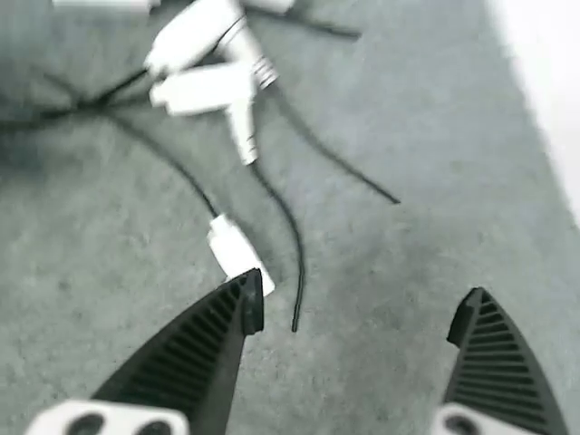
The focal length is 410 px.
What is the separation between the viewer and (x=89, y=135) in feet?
0.793

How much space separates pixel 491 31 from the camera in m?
0.323

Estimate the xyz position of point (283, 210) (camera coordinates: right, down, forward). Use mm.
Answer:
(-11, -5, 283)

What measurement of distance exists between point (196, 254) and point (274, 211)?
59 millimetres

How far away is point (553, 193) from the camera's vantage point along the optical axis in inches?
14.08

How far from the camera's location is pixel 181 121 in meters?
0.257

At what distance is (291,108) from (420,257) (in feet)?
0.499

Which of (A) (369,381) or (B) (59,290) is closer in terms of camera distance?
(B) (59,290)

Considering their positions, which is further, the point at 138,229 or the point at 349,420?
the point at 349,420

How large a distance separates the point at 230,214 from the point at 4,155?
0.132 m

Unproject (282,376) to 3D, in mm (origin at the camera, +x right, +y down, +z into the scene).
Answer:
(-12, 113, 291)

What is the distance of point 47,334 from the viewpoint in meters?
0.244

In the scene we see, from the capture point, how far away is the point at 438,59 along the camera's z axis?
0.311 meters

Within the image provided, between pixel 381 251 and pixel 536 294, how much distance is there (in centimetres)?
16.0

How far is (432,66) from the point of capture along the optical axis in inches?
12.20

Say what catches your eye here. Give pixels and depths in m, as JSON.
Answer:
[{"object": "loose plug", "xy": [233, 247], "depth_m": 0.263}]

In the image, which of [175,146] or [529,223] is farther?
[529,223]

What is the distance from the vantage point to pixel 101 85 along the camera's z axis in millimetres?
241
